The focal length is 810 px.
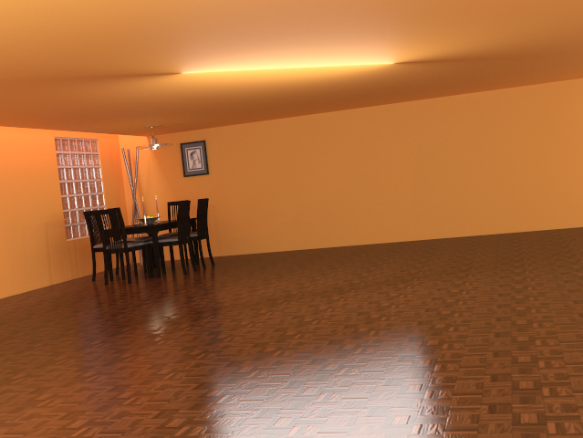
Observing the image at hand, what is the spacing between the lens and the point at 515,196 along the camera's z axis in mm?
9811

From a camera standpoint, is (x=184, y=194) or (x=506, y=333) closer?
(x=506, y=333)

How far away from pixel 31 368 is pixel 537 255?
467 cm

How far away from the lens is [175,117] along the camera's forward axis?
8.79m

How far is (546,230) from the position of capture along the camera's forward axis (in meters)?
9.70

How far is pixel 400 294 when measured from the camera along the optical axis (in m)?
5.74

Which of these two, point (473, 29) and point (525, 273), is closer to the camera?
point (473, 29)

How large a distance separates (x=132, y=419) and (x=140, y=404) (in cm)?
22

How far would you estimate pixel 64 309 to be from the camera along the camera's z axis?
6.75m

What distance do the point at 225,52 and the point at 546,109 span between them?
5.70 m

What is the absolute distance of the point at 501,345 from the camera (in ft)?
12.5

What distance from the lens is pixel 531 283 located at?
18.5 feet

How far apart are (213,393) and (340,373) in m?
0.57

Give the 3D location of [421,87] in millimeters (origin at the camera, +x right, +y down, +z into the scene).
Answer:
(1341, -1368, 8514)

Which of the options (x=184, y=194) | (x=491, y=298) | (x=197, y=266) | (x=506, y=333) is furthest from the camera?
(x=184, y=194)

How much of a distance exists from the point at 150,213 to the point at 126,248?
8.72ft

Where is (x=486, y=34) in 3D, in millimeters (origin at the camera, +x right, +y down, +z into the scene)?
(1312, -1244, 5553)

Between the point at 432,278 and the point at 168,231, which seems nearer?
the point at 432,278

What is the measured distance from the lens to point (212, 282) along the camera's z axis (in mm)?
7720

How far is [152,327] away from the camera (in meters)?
5.35

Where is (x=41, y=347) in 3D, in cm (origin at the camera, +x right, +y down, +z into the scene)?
(-157, 80, 499)

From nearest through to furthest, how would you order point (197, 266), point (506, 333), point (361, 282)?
1. point (506, 333)
2. point (361, 282)
3. point (197, 266)

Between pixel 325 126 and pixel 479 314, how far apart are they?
5970mm
